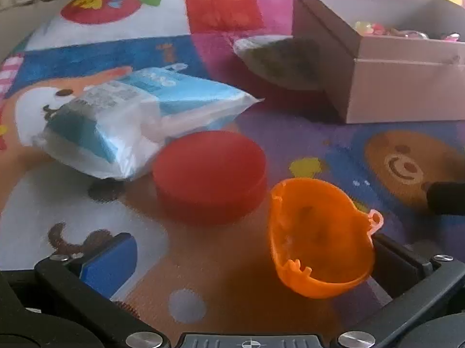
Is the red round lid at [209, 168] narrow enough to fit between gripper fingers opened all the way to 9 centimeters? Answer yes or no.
yes

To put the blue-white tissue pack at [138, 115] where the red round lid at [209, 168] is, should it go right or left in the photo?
right

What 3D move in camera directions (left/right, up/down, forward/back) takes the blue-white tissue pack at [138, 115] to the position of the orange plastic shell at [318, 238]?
8.8 centimeters right; 5.4 centimeters down; 5.0 centimeters back

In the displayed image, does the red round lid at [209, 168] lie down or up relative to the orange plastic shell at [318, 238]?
up

